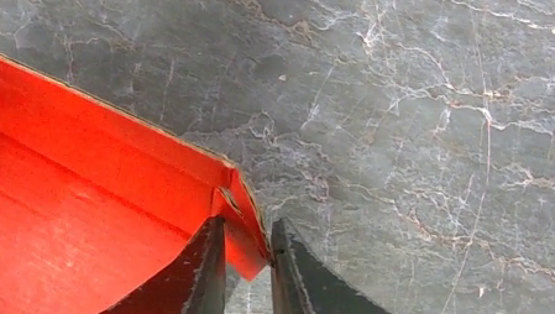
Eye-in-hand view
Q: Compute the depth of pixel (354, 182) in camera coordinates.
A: Somewhere near 0.226 metres.
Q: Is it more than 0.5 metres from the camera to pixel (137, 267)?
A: No
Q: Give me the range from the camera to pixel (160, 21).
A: I'd estimate 0.229 metres.
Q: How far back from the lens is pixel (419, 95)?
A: Somewhere near 0.227 metres.
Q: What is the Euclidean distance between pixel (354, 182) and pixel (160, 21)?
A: The distance is about 0.108 metres.
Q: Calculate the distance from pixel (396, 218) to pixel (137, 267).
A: roughly 0.110 metres
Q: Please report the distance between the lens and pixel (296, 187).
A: About 0.226 metres.
